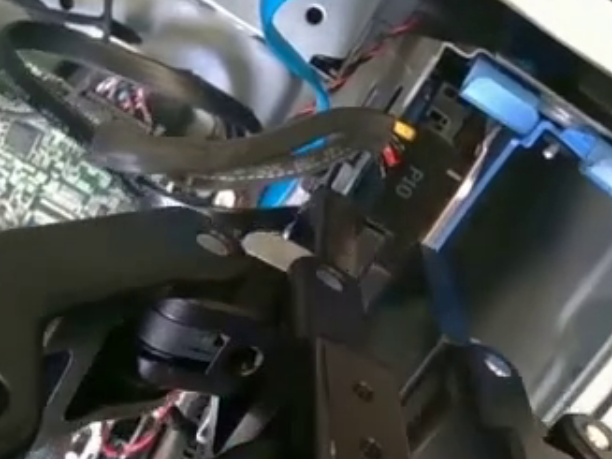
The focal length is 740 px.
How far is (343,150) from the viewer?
15.3 centimetres

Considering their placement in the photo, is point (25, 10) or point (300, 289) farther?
point (25, 10)

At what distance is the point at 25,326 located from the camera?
0.262ft

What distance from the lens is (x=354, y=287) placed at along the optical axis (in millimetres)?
121

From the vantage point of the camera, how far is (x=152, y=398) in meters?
0.104

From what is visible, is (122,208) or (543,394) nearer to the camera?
(543,394)

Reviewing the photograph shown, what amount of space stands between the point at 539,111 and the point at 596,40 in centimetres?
2.9

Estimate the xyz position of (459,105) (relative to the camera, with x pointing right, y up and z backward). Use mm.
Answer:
(33, 26, -161)

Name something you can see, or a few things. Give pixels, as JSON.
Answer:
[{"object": "small black wire connector", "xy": [393, 177]}]

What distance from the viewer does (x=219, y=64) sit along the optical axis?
0.999ft

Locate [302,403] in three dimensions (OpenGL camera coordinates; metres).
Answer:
(0.000, -0.021, -0.089)

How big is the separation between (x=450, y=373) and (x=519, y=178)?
0.581ft

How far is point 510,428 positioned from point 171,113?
0.752ft

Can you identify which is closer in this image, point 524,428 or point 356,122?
point 524,428

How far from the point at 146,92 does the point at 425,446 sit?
0.704ft

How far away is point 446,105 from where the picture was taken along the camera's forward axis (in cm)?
16.2

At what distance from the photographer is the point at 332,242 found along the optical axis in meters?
0.139

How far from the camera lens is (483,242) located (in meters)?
0.281
